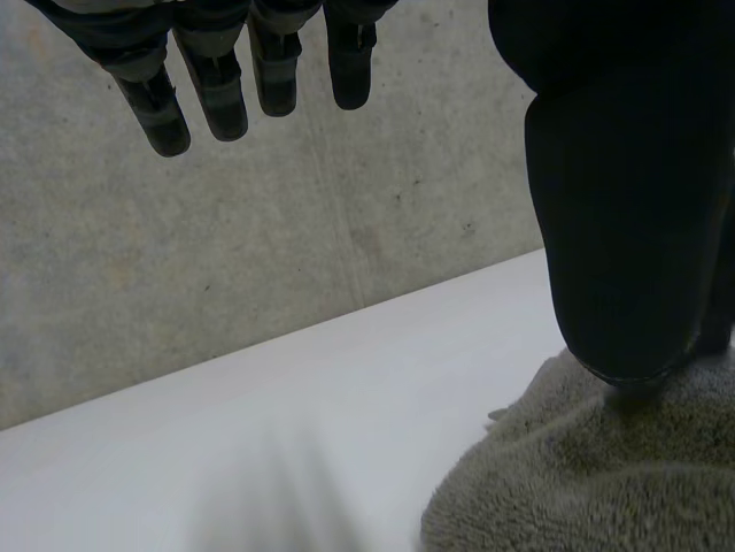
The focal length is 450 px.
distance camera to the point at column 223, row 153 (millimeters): 606
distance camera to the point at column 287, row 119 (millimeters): 626
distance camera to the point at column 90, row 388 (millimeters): 589
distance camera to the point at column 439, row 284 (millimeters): 734
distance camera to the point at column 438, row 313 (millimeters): 601
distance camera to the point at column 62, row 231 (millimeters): 555
